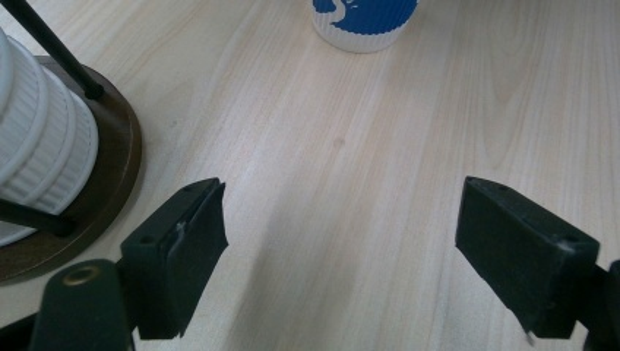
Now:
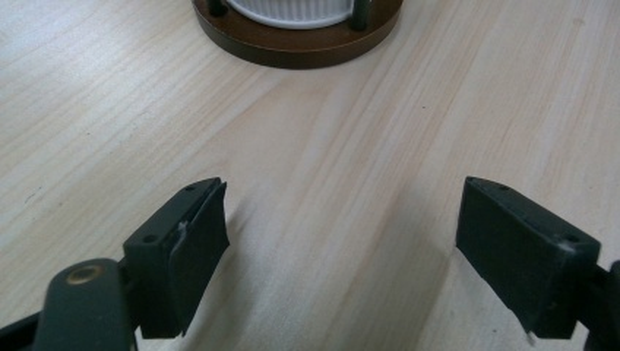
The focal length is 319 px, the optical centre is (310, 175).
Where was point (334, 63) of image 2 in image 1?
[52, 266]
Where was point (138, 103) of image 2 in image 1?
out of view
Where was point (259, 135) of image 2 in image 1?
out of view
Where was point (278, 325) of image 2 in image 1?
out of view
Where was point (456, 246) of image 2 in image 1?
on the gripper
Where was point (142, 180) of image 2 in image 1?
out of view
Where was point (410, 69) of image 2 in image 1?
hidden
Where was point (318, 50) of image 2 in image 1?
[14, 273]
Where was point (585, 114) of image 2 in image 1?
[322, 276]
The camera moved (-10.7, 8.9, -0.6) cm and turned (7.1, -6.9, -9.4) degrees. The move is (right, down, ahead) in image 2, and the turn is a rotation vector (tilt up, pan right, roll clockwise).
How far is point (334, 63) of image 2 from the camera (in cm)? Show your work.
Same point in image 1: (52, 266)
Lens distortion: small
With the camera's turn undone = (52, 266) rotated by (-7.1, 6.9, 9.4) degrees = (89, 261)
Shift in x = 89 - 334 = -245 px
Pixels from centre = 89 - 310 = -221 px
Depth = (focal length * move right - pixels from centre * move ahead) / shift = (319 * (-10.7) - (-221) * (-0.6)) / (-245) = (-3413.3 - 132.6) / (-245) = -3545.9 / (-245) = 14.5 cm
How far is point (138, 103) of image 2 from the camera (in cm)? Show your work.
Same point in image 1: out of view, so can't triangulate
Estimated depth: about 13.3 cm
